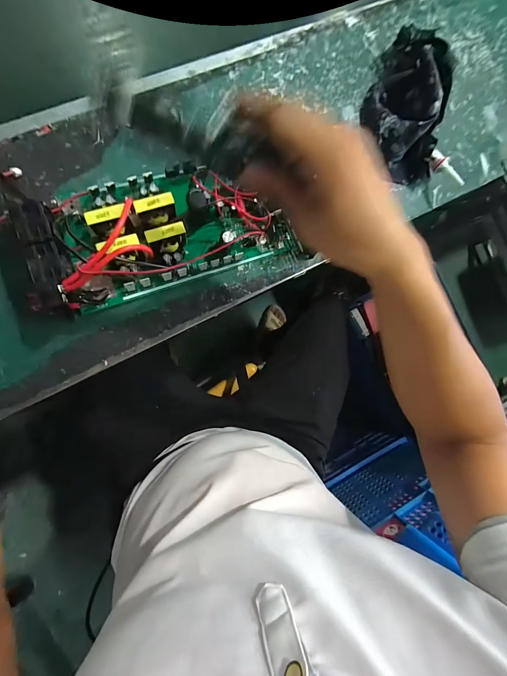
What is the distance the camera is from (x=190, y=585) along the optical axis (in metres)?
0.226

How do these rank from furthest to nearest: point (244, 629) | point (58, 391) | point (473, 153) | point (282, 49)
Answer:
point (473, 153), point (282, 49), point (58, 391), point (244, 629)

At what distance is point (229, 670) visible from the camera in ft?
0.538

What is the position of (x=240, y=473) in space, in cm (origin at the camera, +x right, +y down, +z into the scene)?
(-1.5, 16.2, 34.1)

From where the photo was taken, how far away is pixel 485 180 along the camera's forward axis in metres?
0.409

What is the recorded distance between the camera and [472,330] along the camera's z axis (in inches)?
50.89

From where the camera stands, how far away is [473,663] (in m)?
0.159

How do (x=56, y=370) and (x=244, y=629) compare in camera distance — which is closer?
(x=244, y=629)

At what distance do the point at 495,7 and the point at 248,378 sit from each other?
2.291ft

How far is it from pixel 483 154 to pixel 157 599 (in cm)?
65.0

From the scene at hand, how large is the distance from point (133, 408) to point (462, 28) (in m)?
0.783

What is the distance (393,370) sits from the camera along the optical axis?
0.297m

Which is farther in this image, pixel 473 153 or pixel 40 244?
pixel 473 153

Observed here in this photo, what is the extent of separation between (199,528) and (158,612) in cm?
7.7

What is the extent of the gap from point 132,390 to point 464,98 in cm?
69.8

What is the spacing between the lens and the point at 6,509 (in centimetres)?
92.4

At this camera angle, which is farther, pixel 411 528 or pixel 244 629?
pixel 411 528

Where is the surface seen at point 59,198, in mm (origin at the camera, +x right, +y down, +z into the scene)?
(-208, -150, 306)

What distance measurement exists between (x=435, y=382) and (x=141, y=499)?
406 millimetres

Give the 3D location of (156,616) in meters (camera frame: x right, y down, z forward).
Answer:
(-0.070, 0.200, 0.206)

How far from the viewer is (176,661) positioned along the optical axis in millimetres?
171

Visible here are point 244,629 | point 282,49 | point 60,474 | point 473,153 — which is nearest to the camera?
point 244,629

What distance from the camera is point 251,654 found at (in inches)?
6.68
